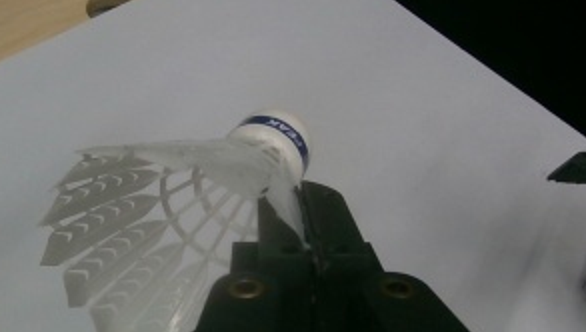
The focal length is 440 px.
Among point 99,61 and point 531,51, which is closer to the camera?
point 99,61

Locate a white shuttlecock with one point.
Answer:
(231, 167)

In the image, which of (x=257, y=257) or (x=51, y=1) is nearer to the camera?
(x=257, y=257)

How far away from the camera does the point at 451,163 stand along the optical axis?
0.403 metres

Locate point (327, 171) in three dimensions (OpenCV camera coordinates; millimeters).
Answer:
(27, 5, 362)

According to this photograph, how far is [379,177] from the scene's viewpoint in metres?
0.373

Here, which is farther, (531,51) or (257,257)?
(531,51)

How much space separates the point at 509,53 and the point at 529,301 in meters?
0.293

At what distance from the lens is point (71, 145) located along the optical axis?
1.015ft

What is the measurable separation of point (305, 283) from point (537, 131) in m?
0.447

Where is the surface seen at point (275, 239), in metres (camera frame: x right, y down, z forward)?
(-0.004, 0.015, 0.088)

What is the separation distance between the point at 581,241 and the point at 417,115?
0.178m

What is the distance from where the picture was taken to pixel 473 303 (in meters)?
0.336

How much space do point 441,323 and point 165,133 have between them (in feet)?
0.998

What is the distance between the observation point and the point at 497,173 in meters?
0.411

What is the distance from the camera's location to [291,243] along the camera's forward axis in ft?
0.287

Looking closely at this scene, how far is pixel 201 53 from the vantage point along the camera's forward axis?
1.281ft

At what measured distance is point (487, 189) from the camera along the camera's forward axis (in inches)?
15.70
